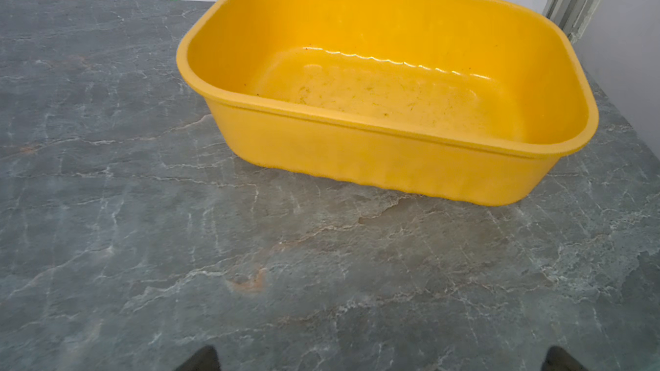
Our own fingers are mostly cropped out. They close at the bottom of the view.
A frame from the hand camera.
Looking through the gripper camera, what's the vertical distance between the gripper's aim line and the yellow storage box located at x=367, y=81? Report lengths in centimetres. Round it. 3 cm up
Does the yellow storage box located at x=367, y=81 appear on the right-hand side relative to the gripper? nope
How much more forward travel do the fingers need to be level with the yellow storage box located at x=367, y=81? Report lengths in centimetres. Round it. about 23 cm
